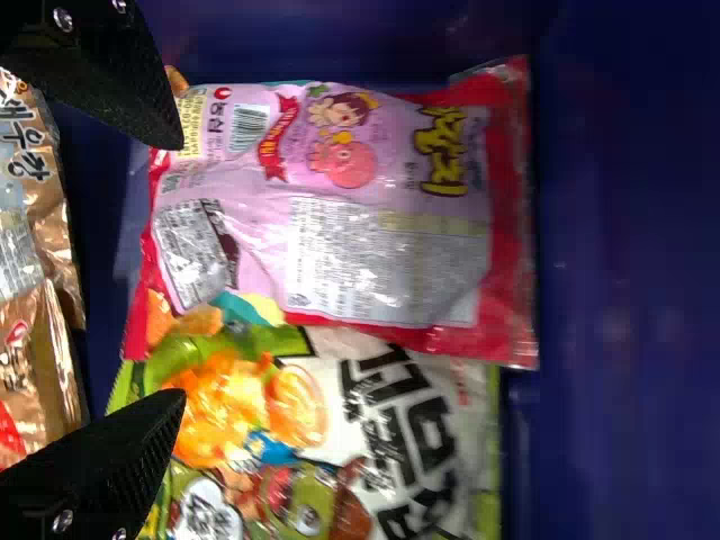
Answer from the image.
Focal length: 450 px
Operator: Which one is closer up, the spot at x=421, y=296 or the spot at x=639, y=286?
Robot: the spot at x=639, y=286
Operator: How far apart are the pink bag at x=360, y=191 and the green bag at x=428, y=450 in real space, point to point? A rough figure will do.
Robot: 6 inches
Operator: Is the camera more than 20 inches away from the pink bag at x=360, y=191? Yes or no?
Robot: no
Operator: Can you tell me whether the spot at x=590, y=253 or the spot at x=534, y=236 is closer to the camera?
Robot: the spot at x=590, y=253
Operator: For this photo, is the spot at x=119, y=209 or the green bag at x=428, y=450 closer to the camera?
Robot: the green bag at x=428, y=450
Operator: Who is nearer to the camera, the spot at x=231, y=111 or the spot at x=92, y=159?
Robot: the spot at x=231, y=111
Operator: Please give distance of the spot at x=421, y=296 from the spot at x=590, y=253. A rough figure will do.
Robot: 3 inches
